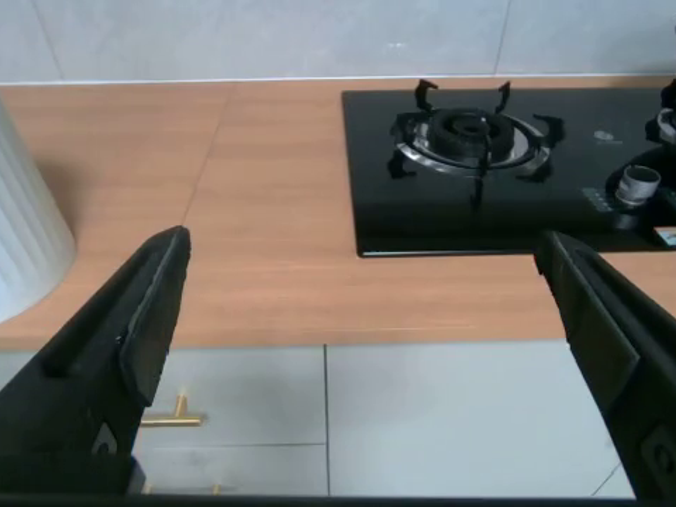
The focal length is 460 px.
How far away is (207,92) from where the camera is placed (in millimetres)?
766

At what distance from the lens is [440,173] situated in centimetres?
59.6

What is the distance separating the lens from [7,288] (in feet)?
1.328

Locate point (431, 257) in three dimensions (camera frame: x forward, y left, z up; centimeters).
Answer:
(49.1, -9.9, -0.4)

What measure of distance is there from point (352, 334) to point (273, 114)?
0.427 metres

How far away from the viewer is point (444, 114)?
0.673 meters

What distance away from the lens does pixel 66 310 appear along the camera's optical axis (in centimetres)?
42.5

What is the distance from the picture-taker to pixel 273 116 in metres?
0.712

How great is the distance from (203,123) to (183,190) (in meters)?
0.172

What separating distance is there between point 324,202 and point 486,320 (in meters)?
0.232

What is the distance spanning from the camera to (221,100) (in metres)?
0.746

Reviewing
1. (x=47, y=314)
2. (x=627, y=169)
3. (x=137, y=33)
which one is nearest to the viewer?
(x=47, y=314)

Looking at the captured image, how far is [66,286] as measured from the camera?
1.460 ft

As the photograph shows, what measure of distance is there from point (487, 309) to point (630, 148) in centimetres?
39.3

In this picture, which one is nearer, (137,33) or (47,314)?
(47,314)

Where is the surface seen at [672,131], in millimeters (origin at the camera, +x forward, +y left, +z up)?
(640, -463, 169)

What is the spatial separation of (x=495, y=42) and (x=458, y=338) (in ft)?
2.160

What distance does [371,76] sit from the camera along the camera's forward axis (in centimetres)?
88.3

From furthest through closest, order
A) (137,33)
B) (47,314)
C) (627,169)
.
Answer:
(137,33)
(627,169)
(47,314)

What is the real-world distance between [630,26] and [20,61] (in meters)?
1.123

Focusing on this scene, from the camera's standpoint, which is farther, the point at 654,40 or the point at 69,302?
the point at 654,40

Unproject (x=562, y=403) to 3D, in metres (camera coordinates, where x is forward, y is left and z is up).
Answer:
(0.523, -0.254, -0.170)

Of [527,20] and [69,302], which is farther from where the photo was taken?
[527,20]
